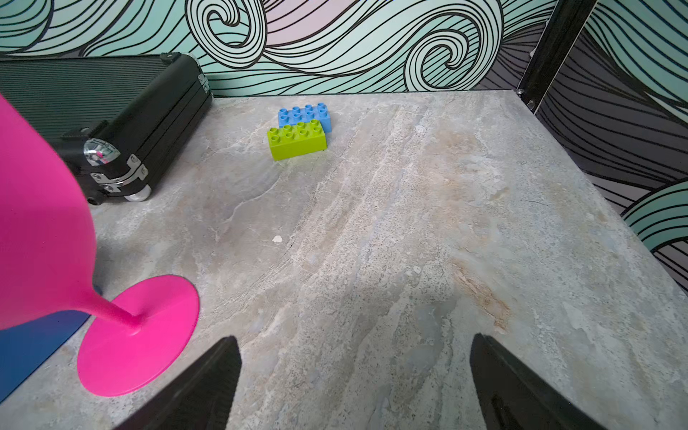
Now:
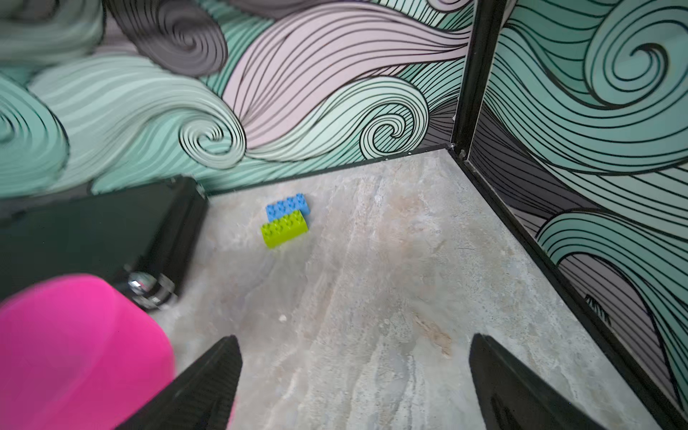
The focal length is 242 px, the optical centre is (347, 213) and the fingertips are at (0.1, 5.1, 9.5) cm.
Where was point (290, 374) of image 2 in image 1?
[275, 308]
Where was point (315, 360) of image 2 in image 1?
[312, 298]
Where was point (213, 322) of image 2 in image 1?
[189, 227]
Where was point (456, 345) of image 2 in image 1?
[516, 319]
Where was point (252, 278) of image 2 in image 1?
[247, 188]
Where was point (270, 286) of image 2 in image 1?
[268, 201]
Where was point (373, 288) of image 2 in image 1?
[403, 227]
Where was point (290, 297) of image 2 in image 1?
[291, 217]
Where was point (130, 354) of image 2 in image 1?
out of view
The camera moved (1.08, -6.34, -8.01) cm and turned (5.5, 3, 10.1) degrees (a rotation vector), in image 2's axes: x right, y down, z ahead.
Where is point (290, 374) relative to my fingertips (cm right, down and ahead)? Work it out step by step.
Same point in image 1: (275, 308)
Lens distortion: small, but non-square pixels can throw off triangulation
Estimated depth ~ 24.7 cm
Right of the camera ~ -5.9 cm
Down from the camera ~ 15.4 cm
Offset = (right, down, depth) - fingertips = (-5.9, 15.4, 24.7) - (0.1, 5.1, 9.5) = (-6.0, 10.3, 15.2) cm
Is that point where the fingertips would close? no
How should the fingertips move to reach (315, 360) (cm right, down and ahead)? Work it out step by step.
Same point in image 1: (312, 298)
Lens distortion: small, but non-square pixels can throw off triangulation
Estimated depth ~ 25.4 cm
Right of the camera ~ -3.4 cm
Down from the camera ~ 14.5 cm
Offset = (right, down, depth) - fingertips = (-3.4, 14.5, 25.4) - (0.1, 5.1, 9.5) = (-3.5, 9.4, 15.9) cm
Is that point where the fingertips would close? no
